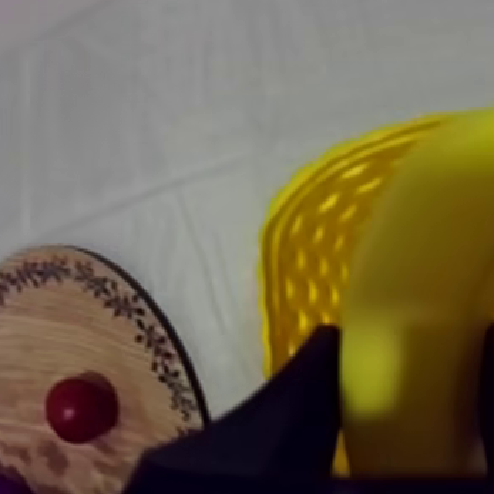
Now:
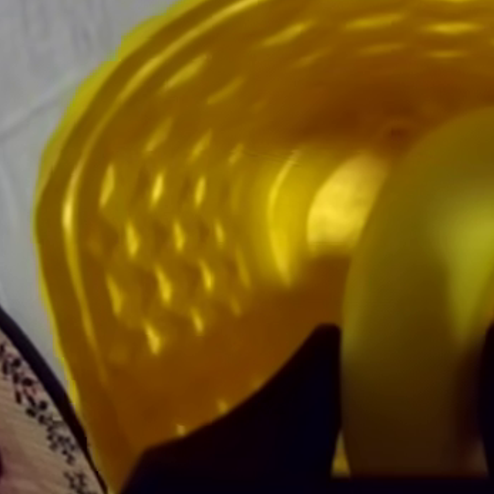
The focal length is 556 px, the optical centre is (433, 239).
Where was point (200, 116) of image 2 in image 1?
[351, 196]
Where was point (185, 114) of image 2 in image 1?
[344, 194]
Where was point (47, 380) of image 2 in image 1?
[185, 356]
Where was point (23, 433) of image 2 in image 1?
[148, 394]
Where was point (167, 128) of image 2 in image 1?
[333, 200]
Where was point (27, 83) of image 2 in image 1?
[203, 146]
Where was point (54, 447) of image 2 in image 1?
[175, 407]
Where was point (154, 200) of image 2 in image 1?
[316, 240]
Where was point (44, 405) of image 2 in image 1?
[177, 373]
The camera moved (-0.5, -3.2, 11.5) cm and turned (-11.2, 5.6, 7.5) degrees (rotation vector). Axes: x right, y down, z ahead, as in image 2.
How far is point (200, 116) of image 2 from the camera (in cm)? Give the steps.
In image 1: (351, 196)
Lens distortion: too large to triangulate
Estimated depth: about 15.6 cm
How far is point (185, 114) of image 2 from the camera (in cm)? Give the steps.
In image 1: (344, 194)
Lens distortion: too large to triangulate
Estimated depth: about 14.9 cm
